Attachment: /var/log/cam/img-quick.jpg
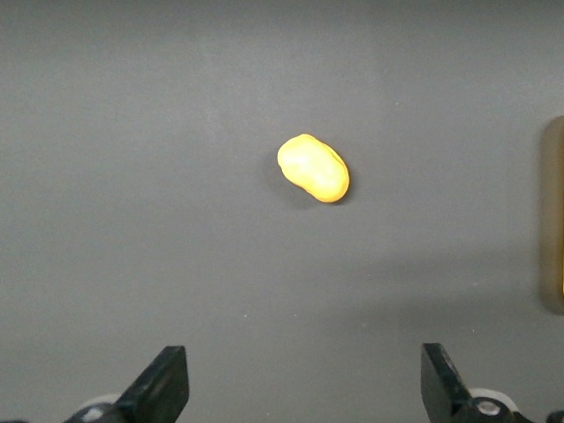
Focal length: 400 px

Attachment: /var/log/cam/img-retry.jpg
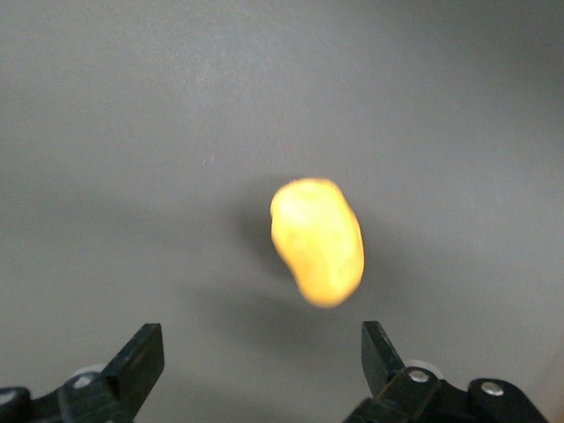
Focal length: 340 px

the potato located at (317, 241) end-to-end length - 8.9 centimetres.
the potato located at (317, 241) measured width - 5.8 centimetres.
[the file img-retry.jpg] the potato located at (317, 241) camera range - 22.0 centimetres.
